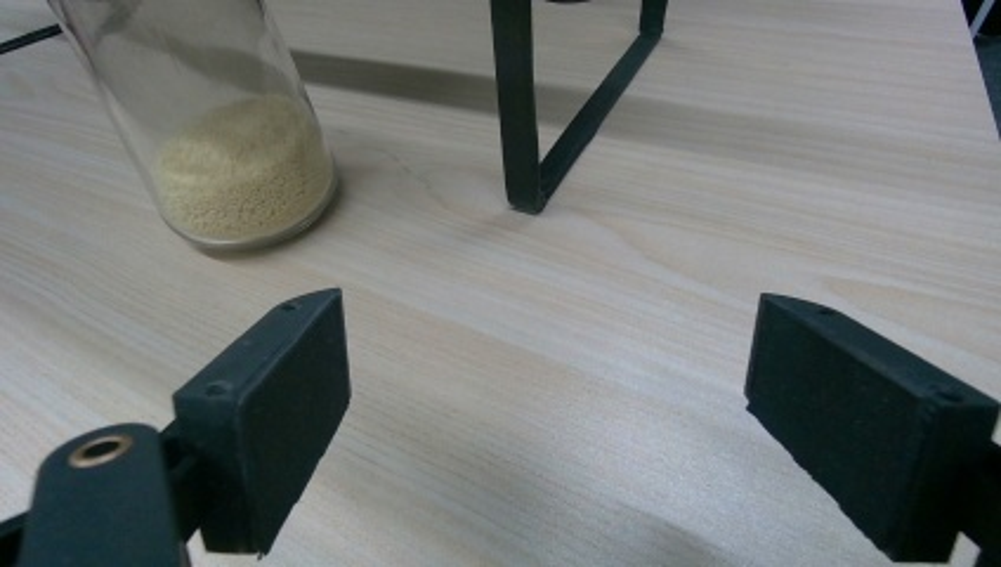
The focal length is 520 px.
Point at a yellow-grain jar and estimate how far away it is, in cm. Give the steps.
Pixel: (225, 131)
Endpoints: (124, 142), (291, 54)
Size in the image = √((291 − 124)² + (142 − 54)²) = 189 px
Actual size ≈ 4.7 cm
Distance = focal length × actual size ÷ size in the image = 520 × 4.7 ÷ 189 = 12.9 cm
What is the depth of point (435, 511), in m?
0.09
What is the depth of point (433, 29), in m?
0.27
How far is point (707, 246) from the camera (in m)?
0.13
